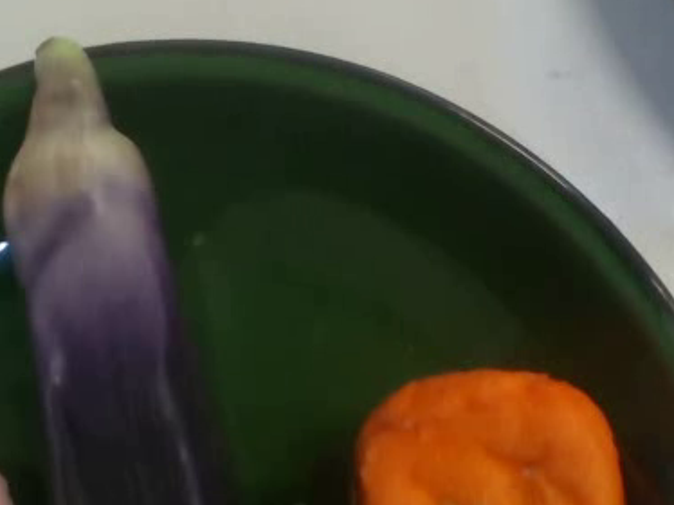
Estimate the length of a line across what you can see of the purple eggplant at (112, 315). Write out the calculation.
Real size ≈ 2.8 cm
Edge pixels: (31, 329), (171, 305)
Apparent size = √((171 - 31)² + (329 - 305)²) = 142 px
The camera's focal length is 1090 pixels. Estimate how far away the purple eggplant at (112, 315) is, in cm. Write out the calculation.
Depth = focal length · real size / apparent size = 1090 · 2.8 / 142 = 21.5 cm
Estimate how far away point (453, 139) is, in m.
0.224
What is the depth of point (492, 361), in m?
0.233
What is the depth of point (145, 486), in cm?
20.9
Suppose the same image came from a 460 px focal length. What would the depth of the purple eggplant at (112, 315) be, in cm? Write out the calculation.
Depth = focal length · real size / apparent size = 460 · 2.8 / 142 = 9.1 cm
